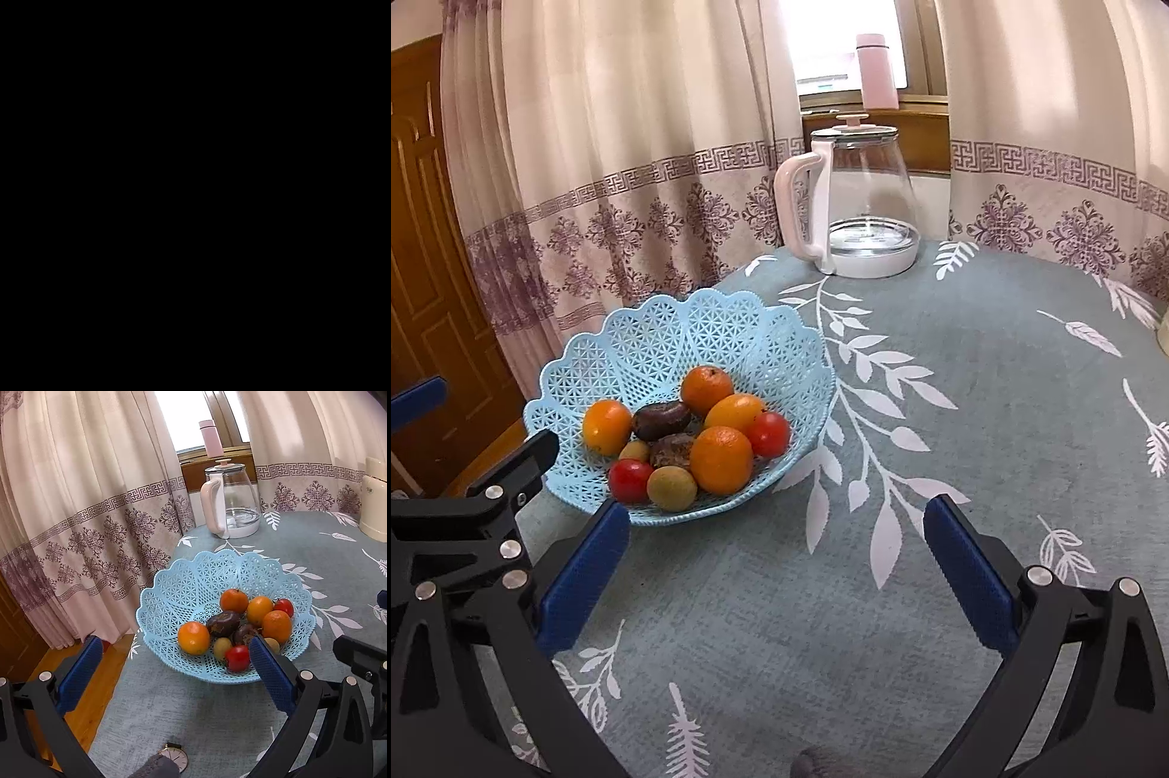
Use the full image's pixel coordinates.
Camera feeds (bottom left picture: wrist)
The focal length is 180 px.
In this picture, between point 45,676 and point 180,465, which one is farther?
point 180,465

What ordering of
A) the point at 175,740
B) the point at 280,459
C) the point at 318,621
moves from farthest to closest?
1. the point at 280,459
2. the point at 318,621
3. the point at 175,740

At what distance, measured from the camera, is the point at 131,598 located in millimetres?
871

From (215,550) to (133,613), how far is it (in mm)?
636

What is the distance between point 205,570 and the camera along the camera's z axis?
298mm

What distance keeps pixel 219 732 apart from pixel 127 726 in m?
0.098

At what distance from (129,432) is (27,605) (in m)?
1.298

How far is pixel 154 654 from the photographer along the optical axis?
0.224 meters

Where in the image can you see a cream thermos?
[376,501]

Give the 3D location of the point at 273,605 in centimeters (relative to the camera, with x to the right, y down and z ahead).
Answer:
(10.4, 2.7, 21.9)

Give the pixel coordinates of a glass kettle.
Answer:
(231,507)

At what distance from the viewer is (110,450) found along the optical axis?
19.63 inches

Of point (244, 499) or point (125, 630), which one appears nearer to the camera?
point (244, 499)

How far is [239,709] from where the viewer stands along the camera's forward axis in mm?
149

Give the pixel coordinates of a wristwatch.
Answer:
(176, 759)

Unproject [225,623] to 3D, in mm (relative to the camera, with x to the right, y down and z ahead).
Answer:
(38, 46, 207)

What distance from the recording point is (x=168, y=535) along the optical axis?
68.0 centimetres

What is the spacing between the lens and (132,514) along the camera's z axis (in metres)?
0.665

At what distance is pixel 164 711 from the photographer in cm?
15.9

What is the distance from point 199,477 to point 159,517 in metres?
0.216

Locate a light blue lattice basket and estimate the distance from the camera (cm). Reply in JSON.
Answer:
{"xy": [197, 576], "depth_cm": 29.4}
